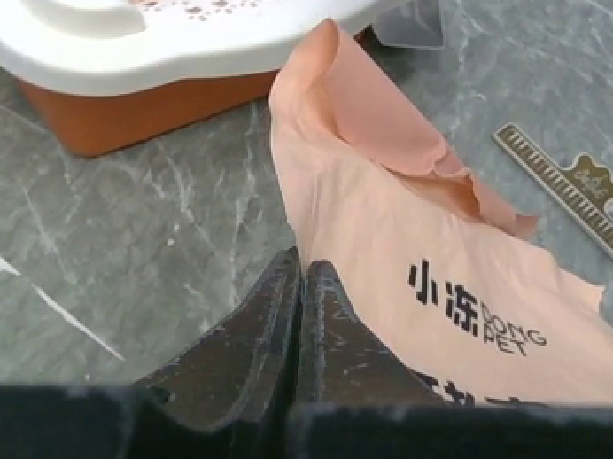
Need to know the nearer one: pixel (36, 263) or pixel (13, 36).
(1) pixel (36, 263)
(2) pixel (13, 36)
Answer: (2) pixel (13, 36)
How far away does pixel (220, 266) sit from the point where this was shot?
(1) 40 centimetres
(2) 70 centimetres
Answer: (1) 40 centimetres
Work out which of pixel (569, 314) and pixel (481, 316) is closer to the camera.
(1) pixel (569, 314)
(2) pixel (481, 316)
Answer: (2) pixel (481, 316)
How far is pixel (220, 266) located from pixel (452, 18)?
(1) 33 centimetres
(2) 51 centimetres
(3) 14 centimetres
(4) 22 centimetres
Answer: (1) 33 centimetres
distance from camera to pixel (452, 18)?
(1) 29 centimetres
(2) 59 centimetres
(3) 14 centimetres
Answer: (2) 59 centimetres
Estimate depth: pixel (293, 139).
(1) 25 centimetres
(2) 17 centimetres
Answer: (2) 17 centimetres
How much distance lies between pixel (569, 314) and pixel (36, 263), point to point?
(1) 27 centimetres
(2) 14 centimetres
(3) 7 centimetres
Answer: (1) 27 centimetres
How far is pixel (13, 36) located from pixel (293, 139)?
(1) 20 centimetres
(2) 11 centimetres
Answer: (1) 20 centimetres
